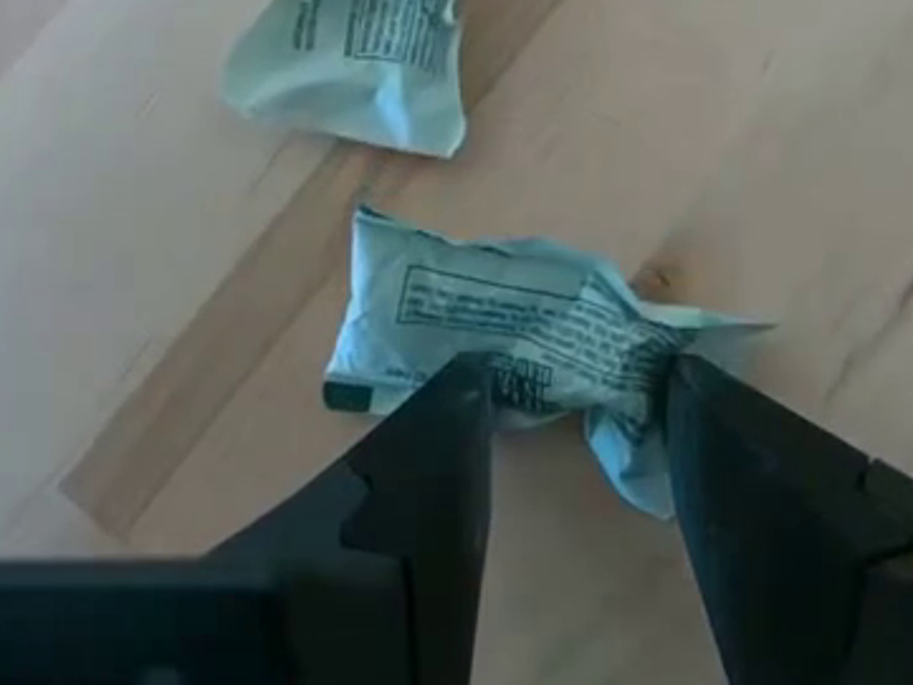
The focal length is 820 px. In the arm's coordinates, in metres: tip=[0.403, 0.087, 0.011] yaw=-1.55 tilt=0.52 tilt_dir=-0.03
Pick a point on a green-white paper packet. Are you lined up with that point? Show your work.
Green-white paper packet: pixel (529, 302)
Going straight down, the gripper lands at: (581, 390)
Gap right in the picture ~ -0.007 m
Gap up in the picture ~ 0.011 m
Picture right, in the arm's axes = (cos(yaw), sin(yaw)) = (cos(-1.55), sin(-1.55)) = (0.021, -1.000)
Picture up, in the arm's axes = (-sin(yaw), cos(yaw)) = (1.000, 0.021)
Move = gap right * picture right + gap up * picture up = -0.007 * (0.021, -1.000) + 0.011 * (1.000, 0.021) = (0.011, 0.007) m
Goal = tip + move = (0.403, 0.087) + (0.011, 0.007) = (0.414, 0.094) m
Length of the move = sqrt(0.011**2 + 0.007**2) = 0.013 m
Lined up (within 0.02 m)? 0.013 < 0.02, so yes
